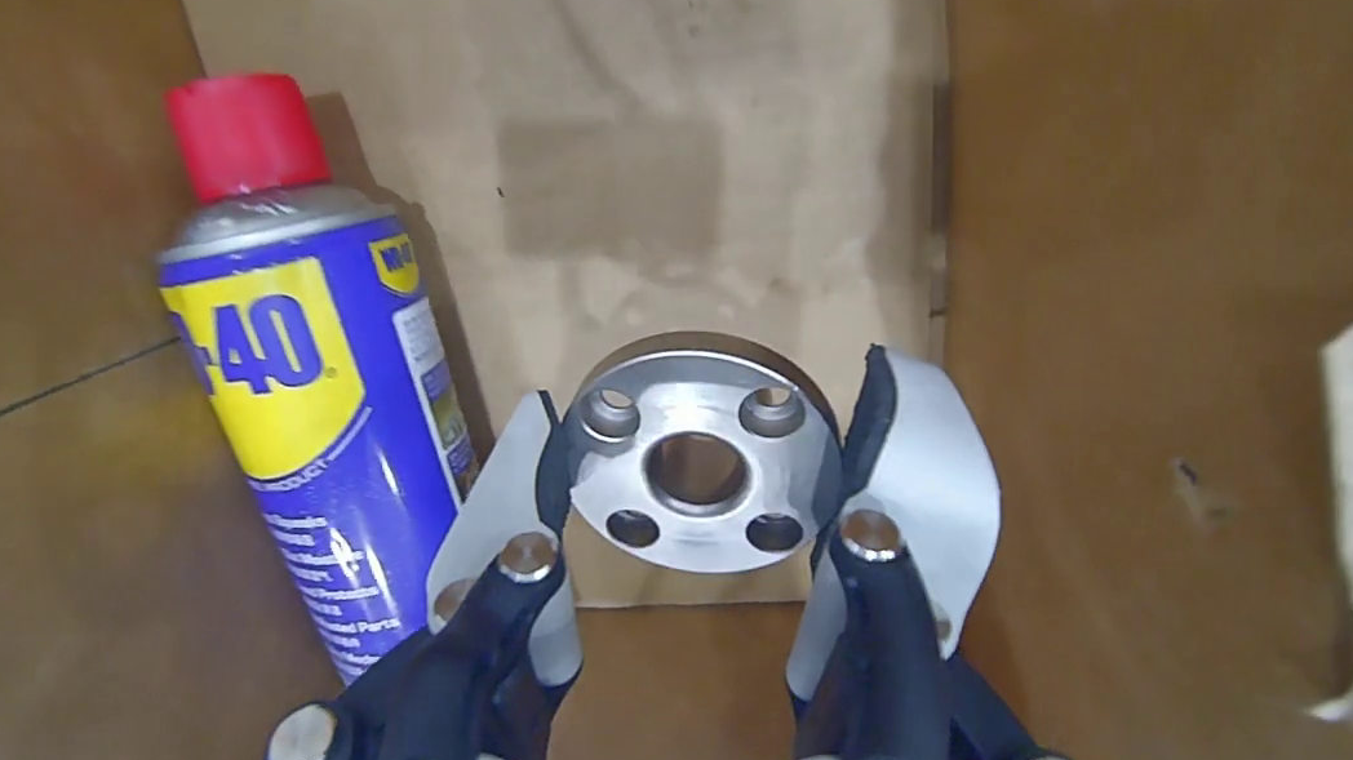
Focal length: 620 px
Operator: Tell me if the red cap is wider than 6 cm. True or false?
Robot: False
Operator: Find the depth of the spray can. Roughly is fine.
Robot: ~15 cm
